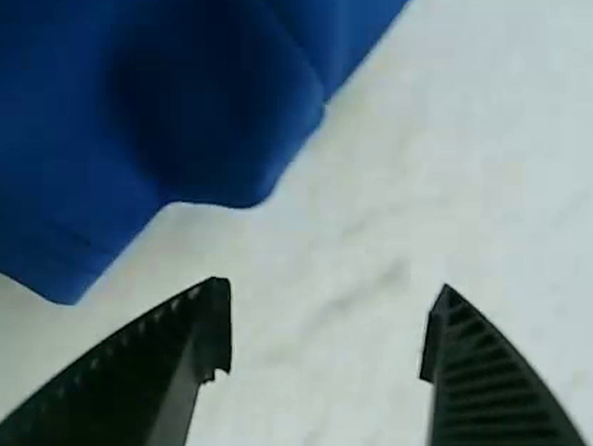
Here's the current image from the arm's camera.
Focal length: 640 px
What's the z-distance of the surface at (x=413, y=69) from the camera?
About 17.2 centimeters.
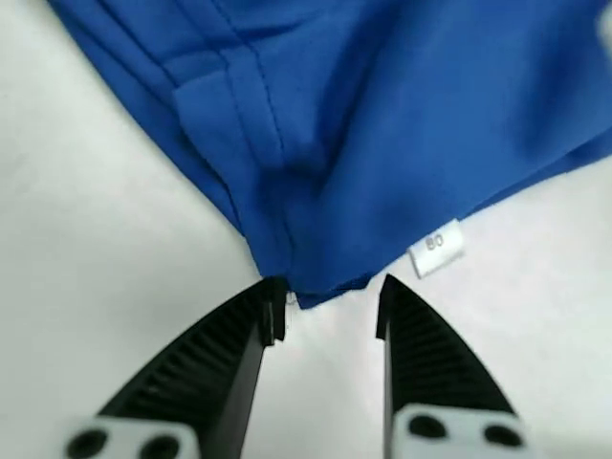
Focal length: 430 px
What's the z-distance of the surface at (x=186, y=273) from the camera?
About 14.3 centimeters.
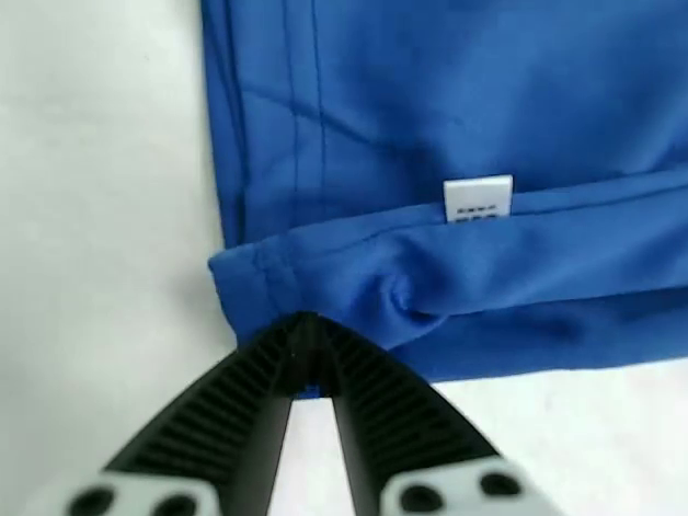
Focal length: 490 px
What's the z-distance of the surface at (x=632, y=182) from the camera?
About 12.1 centimeters.
